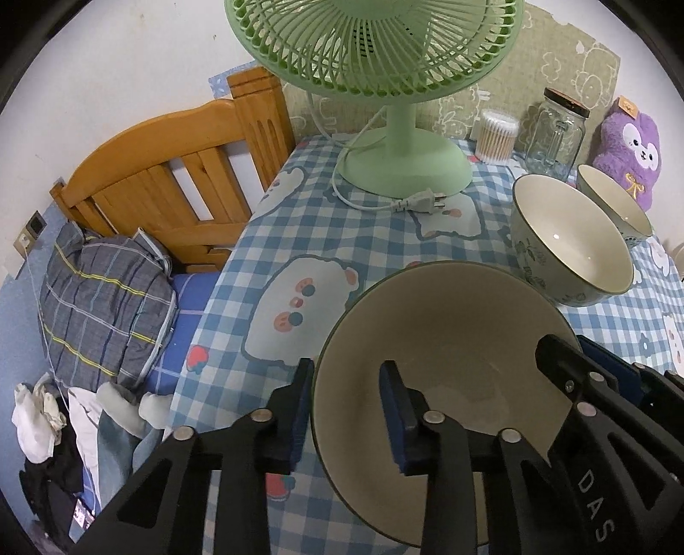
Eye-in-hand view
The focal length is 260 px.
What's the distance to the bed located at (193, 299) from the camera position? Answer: About 0.587 m.
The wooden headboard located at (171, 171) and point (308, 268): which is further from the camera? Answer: The wooden headboard located at (171, 171).
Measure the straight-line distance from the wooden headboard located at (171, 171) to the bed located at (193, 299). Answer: About 0.321 m.
